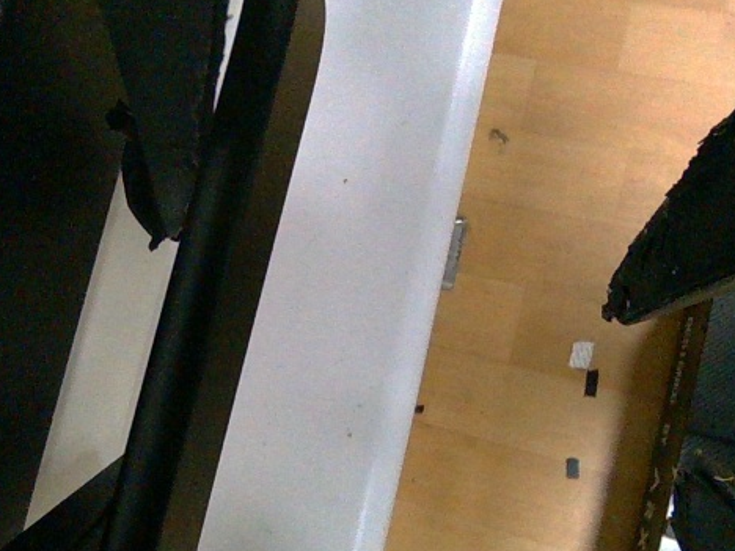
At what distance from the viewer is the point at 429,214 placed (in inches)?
9.36

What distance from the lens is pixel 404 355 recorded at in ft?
0.755

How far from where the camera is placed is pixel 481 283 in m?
0.966

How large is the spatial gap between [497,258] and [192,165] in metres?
0.903

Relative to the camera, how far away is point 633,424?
2.954 ft

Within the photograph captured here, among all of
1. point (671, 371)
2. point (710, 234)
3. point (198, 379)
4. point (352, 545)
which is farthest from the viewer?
point (671, 371)

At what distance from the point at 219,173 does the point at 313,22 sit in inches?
1.14

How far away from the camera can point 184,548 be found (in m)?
0.087

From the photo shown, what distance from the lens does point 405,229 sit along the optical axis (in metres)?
0.240

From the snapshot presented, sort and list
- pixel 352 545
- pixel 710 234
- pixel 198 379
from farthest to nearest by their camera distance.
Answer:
pixel 352 545 → pixel 710 234 → pixel 198 379

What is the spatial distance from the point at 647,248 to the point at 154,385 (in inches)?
3.43

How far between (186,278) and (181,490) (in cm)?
2.8

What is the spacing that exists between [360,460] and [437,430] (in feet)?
2.444

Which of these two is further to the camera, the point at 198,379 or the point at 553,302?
the point at 553,302

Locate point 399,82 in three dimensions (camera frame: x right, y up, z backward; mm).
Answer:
(13, 76, -253)

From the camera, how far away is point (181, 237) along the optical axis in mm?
77

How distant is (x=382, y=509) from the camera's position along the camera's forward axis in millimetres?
221

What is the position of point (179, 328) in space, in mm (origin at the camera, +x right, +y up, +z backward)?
(-23, -7, -75)

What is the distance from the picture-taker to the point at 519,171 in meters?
0.985

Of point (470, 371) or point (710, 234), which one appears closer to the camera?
point (710, 234)

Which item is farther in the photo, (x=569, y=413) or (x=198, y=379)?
(x=569, y=413)

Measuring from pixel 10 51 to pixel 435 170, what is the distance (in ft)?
0.522

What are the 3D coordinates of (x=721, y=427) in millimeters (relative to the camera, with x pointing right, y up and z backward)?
(450, -194, -789)
